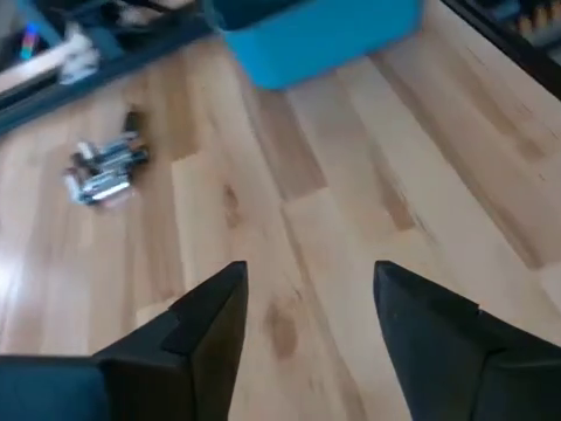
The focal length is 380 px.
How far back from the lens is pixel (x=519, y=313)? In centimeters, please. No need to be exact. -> ~21cm
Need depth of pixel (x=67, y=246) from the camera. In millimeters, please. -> ~359mm
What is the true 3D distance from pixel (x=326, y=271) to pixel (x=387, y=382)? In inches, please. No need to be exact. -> ~3in
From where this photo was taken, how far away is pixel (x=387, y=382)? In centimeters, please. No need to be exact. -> ~21cm
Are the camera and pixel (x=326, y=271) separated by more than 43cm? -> No
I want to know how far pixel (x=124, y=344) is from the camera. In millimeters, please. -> ~61mm
